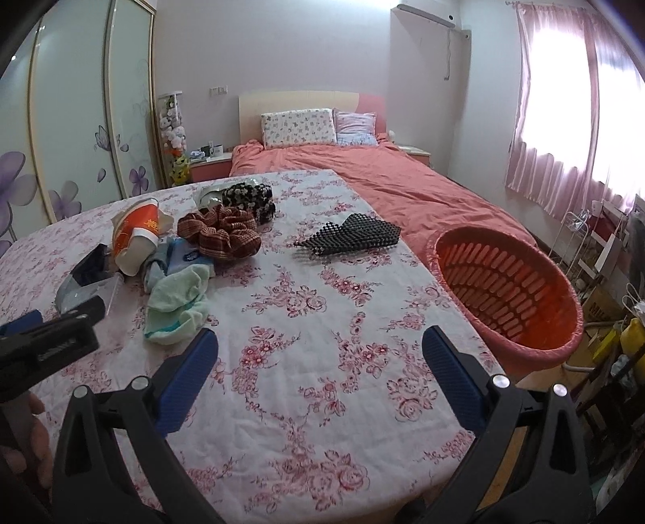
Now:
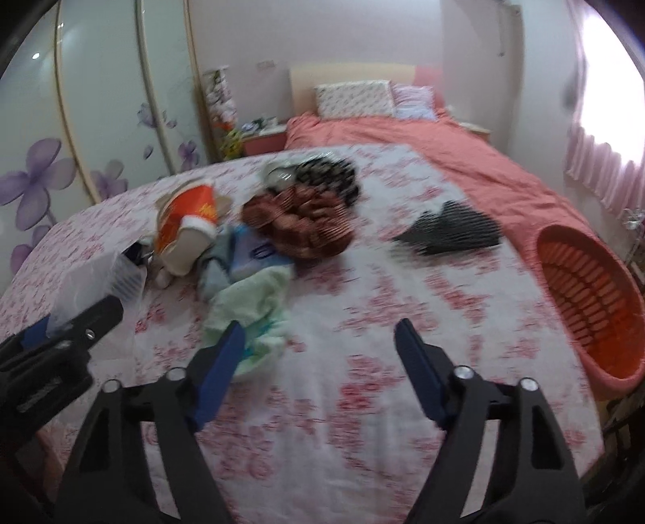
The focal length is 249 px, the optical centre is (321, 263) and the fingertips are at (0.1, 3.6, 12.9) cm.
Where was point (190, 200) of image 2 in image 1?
[139, 216]
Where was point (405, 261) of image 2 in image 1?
[305, 261]
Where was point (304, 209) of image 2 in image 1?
[224, 223]
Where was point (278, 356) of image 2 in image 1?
[197, 326]
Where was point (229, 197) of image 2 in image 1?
[172, 217]
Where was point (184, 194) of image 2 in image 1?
[135, 211]
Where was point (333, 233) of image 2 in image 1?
[243, 239]
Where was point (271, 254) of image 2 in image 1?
[198, 257]
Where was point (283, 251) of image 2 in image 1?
[205, 254]
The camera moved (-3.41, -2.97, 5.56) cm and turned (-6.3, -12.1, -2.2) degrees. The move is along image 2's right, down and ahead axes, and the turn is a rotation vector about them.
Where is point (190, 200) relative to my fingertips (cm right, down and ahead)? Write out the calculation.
Match in image 1: (139, 216)
Lens distortion: too large to triangulate
Depth by eye ≈ 19.5 cm
Right of the camera ≈ -11.7 cm
Down from the camera ≈ -5.6 cm
Offset = (right, down, depth) - fingertips = (-11.7, -5.6, 19.5) - (0.1, 3.6, 12.9) = (-11.8, -9.2, 6.6) cm
Between the fingers? no
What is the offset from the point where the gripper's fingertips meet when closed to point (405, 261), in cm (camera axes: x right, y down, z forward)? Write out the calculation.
Match in image 1: (305, 261)
Lens distortion: too large to triangulate
Depth by eye ≈ 20.6 cm
Right of the camera ≈ 7.3 cm
Down from the camera ≈ -0.1 cm
Offset = (right, down, depth) - fingertips = (7.3, -0.1, 20.6) - (0.1, 3.6, 12.9) = (7.2, -3.7, 7.7) cm
Between the fingers? no
